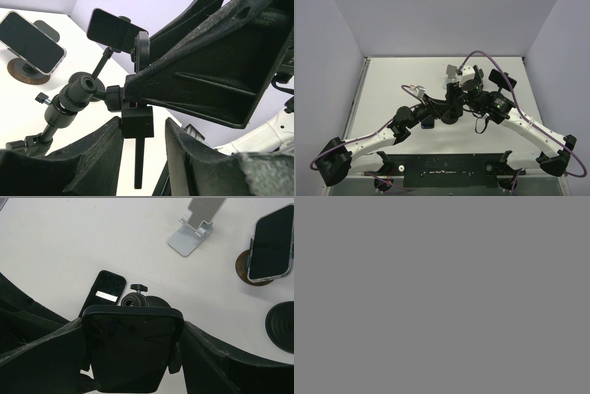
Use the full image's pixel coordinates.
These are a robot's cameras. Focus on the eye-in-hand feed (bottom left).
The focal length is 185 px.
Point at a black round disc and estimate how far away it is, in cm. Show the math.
Position in the image: (292, 326)
Opposite edges: (291, 301), (291, 353)
Size in pixels = 353 - 301 = 52 px
Actual size ≈ 11.0 cm
Distance = focal length * actual size / size in pixels = 185 * 11.0 / 52 = 39.1 cm
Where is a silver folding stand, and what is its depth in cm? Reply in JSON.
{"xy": [194, 228], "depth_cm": 42.3}
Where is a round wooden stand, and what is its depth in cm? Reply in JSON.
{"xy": [240, 264], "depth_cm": 43.4}
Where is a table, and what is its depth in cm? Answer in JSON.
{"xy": [71, 253], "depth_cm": 50.0}
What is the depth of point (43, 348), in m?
0.081
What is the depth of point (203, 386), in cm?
9.2
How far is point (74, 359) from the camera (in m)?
0.114
